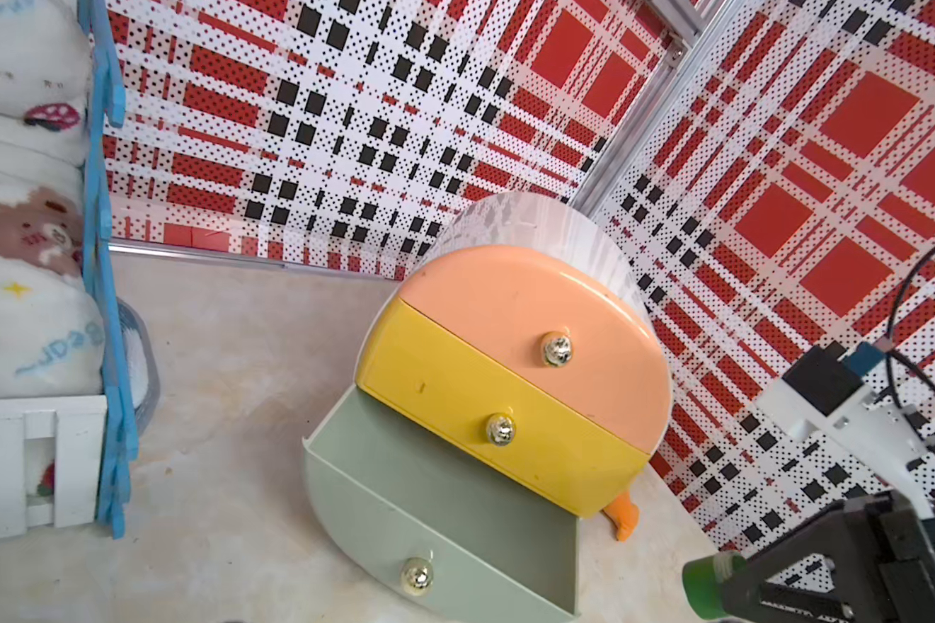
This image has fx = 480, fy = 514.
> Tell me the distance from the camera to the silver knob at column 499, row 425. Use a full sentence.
Seen from the camera, the silver knob at column 499, row 425 lies at a depth of 35 centimeters.
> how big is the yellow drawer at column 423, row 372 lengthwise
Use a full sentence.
The length of the yellow drawer at column 423, row 372 is about 22 centimeters.
